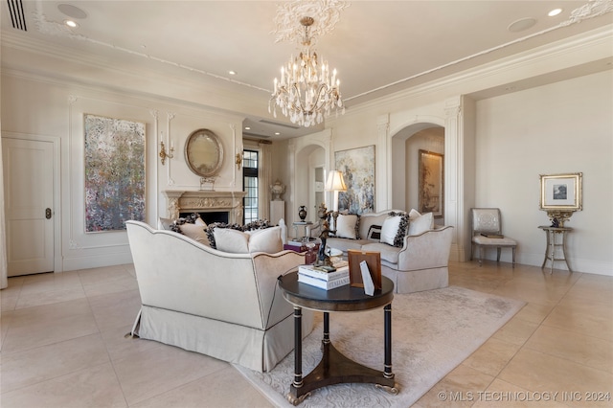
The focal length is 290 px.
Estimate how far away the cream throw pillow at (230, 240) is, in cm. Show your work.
Edges: (213, 234), (249, 237)
Real size ≈ 27.0 cm
Size in the image = √((249 − 213)² + (237 − 234)²) = 36 px
Distance = focal length × real size / size in the image = 290 × 27.0 / 36 = 217.5 cm
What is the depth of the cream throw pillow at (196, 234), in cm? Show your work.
Edges: (179, 226), (208, 238)
Real size ≈ 30.0 cm
Size in the image = √((208 − 179)² + (238 − 226)²) = 31 px
Distance = focal length × real size / size in the image = 290 × 30.0 / 31 = 280.6 cm
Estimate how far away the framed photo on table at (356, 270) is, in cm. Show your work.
Edges: (362, 250), (362, 287)
Real size ≈ 22.2 cm
Size in the image = 287 − 250 = 37 px
Distance = focal length × real size / size in the image = 290 × 22.2 / 37 = 174.0 cm
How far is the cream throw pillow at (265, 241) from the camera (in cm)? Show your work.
Edges: (248, 241), (282, 241)
Real size ≈ 25.4 cm
Size in the image = 282 − 248 = 34 px
Distance = focal length × real size / size in the image = 290 × 25.4 / 34 = 216.6 cm
